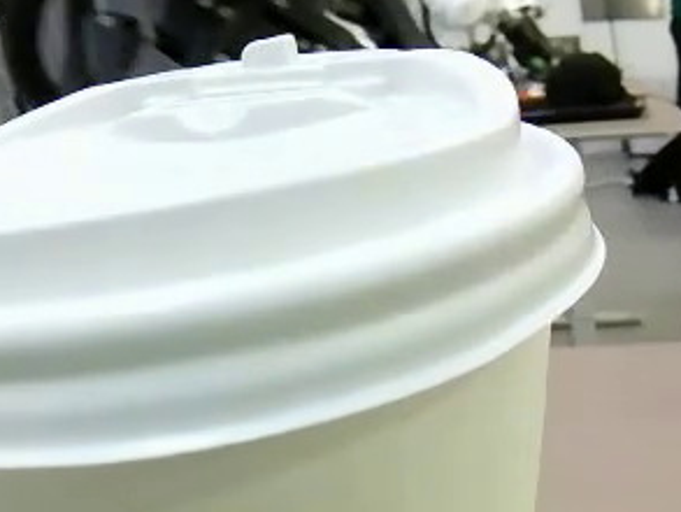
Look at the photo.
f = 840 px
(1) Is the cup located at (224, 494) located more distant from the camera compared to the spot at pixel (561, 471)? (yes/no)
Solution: No
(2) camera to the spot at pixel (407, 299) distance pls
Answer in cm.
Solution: 6.3
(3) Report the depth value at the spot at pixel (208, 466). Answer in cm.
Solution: 6.2
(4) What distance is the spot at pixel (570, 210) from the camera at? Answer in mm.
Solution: 76
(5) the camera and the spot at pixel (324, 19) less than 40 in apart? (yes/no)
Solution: Yes
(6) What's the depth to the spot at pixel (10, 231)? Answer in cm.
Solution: 5.9
